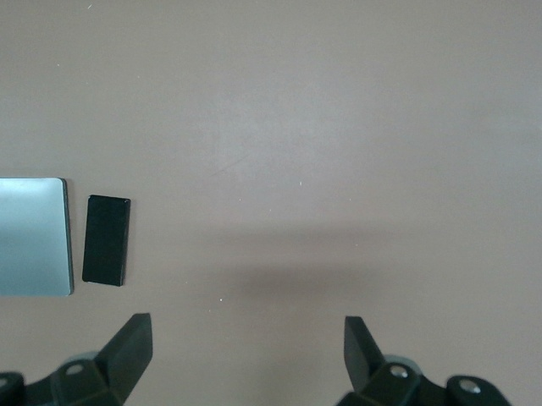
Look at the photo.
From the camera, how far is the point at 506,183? 555 millimeters
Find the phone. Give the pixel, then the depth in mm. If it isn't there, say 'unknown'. 107,239, 569 millimeters
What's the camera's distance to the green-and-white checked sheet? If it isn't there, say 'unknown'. unknown
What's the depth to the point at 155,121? 559 millimeters
